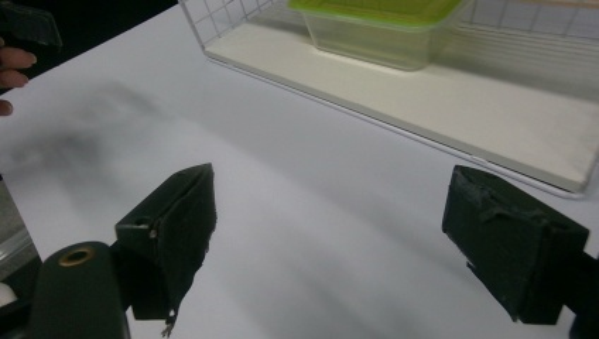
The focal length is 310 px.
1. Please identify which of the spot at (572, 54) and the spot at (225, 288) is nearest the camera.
The spot at (225, 288)
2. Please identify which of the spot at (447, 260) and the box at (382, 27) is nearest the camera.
The spot at (447, 260)
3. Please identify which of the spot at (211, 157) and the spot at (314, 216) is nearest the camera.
The spot at (314, 216)
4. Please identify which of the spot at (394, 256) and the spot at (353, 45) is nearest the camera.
The spot at (394, 256)
